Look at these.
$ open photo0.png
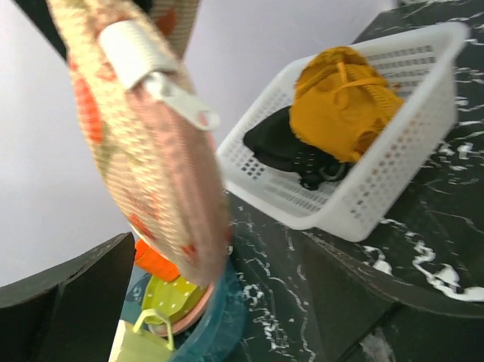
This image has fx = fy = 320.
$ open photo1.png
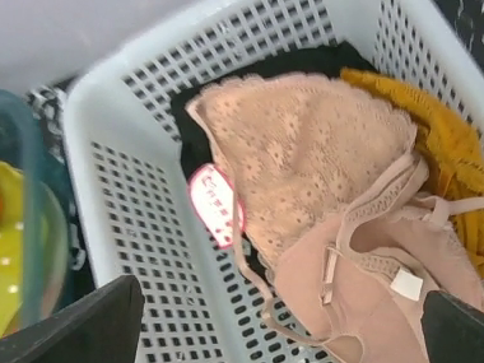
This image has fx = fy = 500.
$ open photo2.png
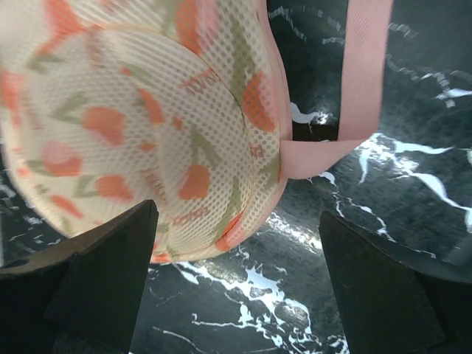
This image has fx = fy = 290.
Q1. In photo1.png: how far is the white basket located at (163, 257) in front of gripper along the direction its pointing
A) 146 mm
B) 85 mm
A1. A) 146 mm

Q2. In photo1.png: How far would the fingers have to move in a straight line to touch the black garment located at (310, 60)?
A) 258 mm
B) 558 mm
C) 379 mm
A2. A) 258 mm

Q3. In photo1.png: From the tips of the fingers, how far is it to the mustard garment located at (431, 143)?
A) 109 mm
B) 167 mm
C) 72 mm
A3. B) 167 mm

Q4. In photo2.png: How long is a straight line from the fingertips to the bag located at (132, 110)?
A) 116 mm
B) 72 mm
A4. B) 72 mm

